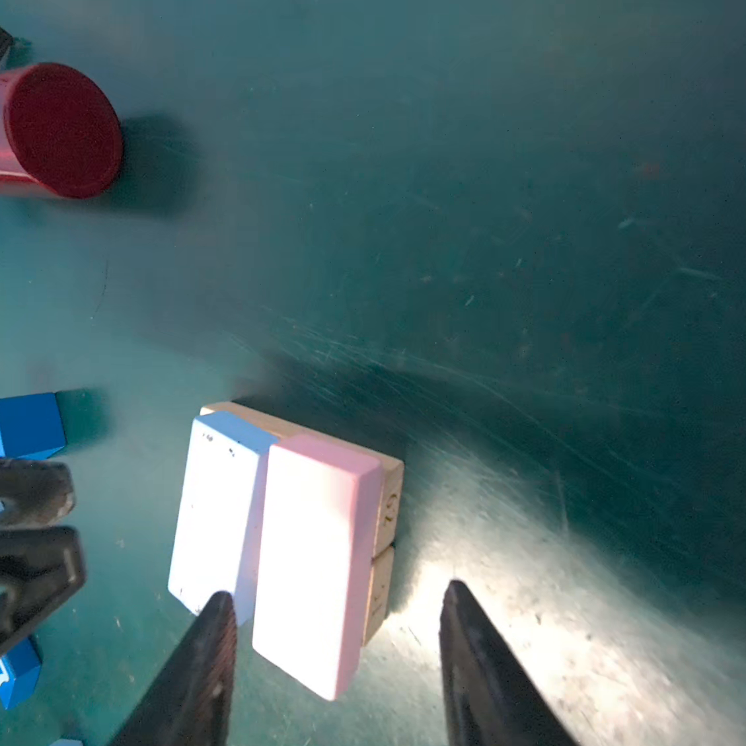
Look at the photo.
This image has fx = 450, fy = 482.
Picture the camera frozen in place: which way must the light-blue block at (x=20, y=424) move to reach the horizontal centre of the image? Right
Which horizontal direction does the pink block at (x=324, y=484) take toward the light-blue block at (x=20, y=424) in this image, right or left? Left
Tell me: is the light-blue block at (x=20, y=424) closer to or farther from the camera than the pink block at (x=324, y=484)? Farther
